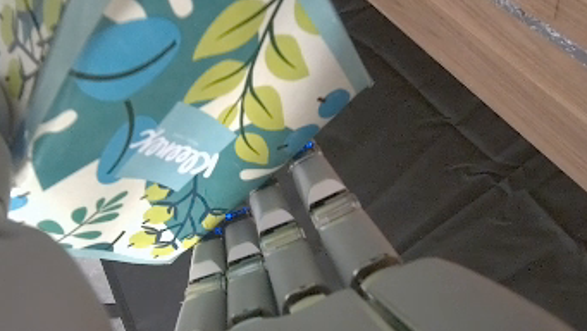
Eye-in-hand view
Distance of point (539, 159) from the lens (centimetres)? 61.3
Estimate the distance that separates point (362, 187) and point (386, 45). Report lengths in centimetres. 23.9
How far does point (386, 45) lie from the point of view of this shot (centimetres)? 76.0
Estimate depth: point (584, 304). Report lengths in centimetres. 54.6
